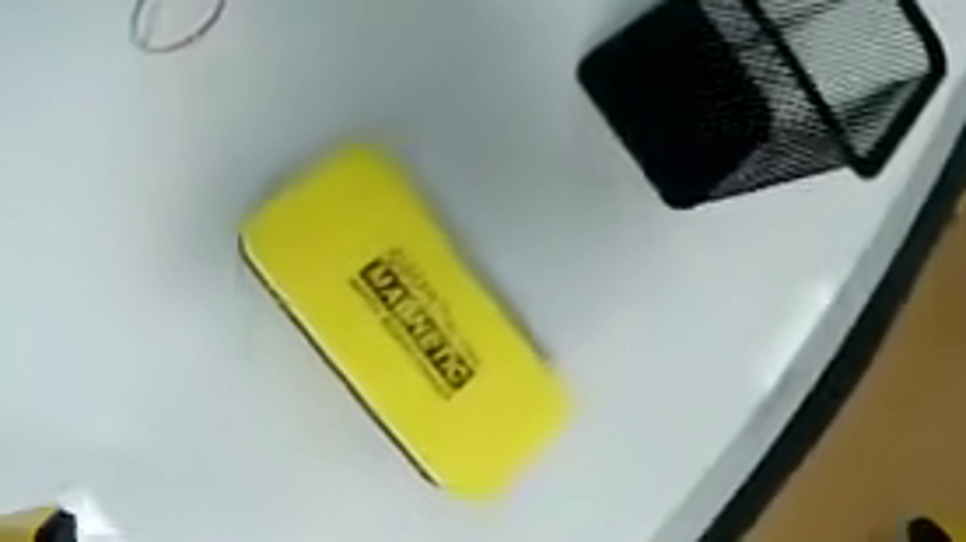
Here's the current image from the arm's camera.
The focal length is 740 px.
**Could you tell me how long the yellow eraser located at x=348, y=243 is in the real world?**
11.0 cm

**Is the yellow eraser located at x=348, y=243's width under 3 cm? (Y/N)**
N

